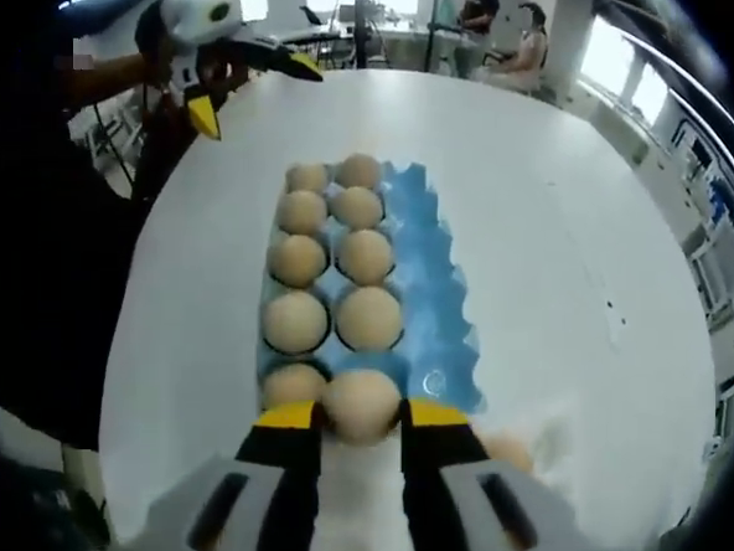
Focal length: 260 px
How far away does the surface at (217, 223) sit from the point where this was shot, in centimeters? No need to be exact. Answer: Roughly 25 cm from the viewpoint.
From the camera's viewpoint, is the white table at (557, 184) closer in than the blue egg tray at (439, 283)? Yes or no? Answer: no
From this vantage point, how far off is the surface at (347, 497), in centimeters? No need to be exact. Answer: 11 cm from the camera.
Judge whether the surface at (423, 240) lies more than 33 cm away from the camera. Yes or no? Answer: no
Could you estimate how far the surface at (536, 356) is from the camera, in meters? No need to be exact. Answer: It's 0.19 m away.
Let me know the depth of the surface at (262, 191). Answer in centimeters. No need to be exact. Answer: Estimated at 28 cm.
